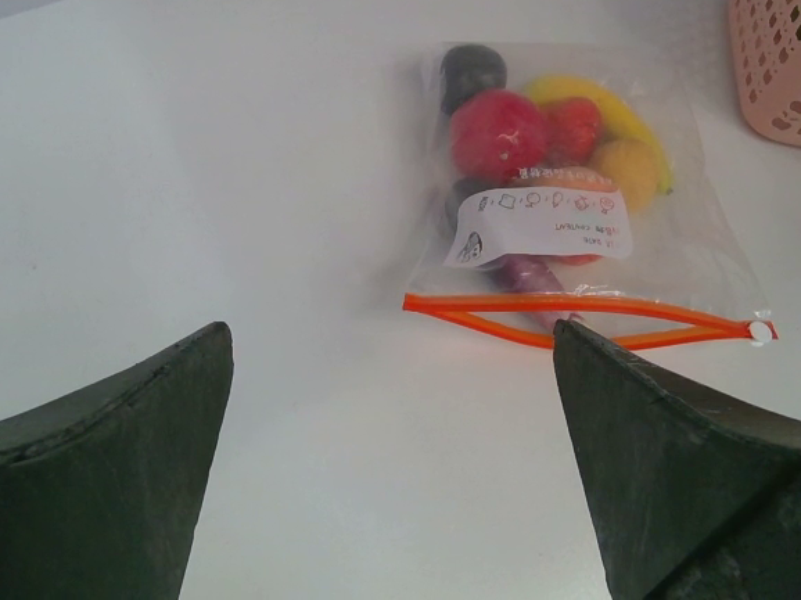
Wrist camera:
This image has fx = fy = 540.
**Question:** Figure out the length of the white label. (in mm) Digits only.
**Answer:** 115

